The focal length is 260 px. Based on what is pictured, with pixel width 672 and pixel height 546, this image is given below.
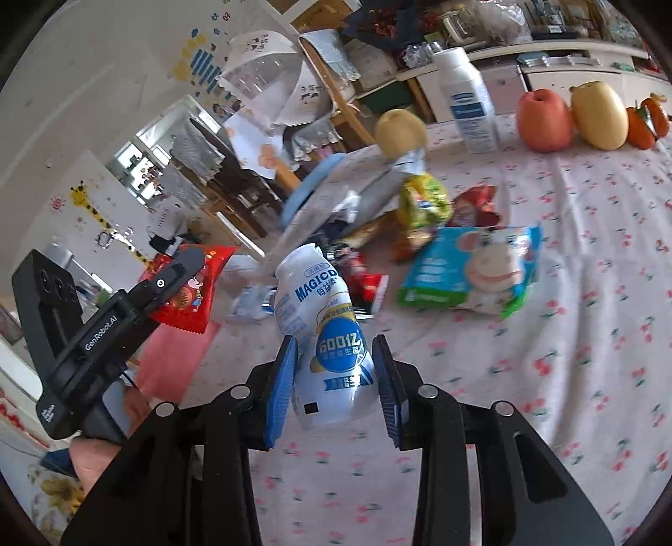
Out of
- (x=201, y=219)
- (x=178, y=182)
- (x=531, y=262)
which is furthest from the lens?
(x=201, y=219)

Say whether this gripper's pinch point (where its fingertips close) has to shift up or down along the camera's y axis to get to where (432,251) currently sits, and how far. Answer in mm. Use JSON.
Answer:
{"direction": "up", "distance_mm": 57}

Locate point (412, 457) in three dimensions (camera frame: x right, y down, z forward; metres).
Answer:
(0.045, 0.109, 0.126)

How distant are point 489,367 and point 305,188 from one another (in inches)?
17.61

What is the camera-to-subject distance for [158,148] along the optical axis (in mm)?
3282

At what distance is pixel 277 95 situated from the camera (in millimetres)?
1140

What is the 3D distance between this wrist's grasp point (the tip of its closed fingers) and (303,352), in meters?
0.028

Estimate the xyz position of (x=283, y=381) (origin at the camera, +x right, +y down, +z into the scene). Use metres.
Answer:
(-0.020, 0.038, 0.089)

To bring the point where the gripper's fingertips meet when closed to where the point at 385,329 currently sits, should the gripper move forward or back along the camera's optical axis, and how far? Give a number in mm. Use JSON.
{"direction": "forward", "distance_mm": 71}

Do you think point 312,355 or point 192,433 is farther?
point 312,355

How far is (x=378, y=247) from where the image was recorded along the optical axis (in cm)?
26.6

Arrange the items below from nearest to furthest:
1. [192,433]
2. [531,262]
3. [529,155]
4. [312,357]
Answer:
1. [192,433]
2. [312,357]
3. [531,262]
4. [529,155]

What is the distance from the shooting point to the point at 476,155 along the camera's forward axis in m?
0.263

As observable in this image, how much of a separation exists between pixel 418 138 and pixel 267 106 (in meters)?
1.161

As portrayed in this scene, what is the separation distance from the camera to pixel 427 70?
87.6 centimetres

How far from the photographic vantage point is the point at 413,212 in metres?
0.181

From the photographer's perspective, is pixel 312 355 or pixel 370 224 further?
pixel 370 224

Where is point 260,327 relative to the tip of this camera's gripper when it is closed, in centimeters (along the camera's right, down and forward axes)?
(-9.6, 2.4, 17.4)

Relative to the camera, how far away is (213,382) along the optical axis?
0.956ft

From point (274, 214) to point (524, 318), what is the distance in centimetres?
194.3

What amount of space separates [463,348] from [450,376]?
0.068ft

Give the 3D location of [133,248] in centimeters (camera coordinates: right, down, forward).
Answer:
(-258.3, -38.3, 249.7)

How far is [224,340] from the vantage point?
13.22 inches

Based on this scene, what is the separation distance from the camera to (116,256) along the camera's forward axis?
2.335 metres

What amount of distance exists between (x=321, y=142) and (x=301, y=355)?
59.42 inches

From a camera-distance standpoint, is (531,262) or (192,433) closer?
(192,433)

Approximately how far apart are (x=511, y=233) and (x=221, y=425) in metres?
0.181
